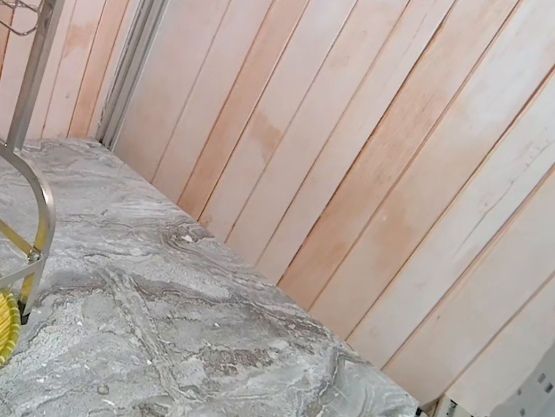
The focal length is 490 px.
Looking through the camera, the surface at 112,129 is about 0.969 m away.
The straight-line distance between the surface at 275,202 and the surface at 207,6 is 0.351 m.
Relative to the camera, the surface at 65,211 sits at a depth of 0.668 m.
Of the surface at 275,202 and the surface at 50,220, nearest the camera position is the surface at 50,220.
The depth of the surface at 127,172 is 0.883 m.
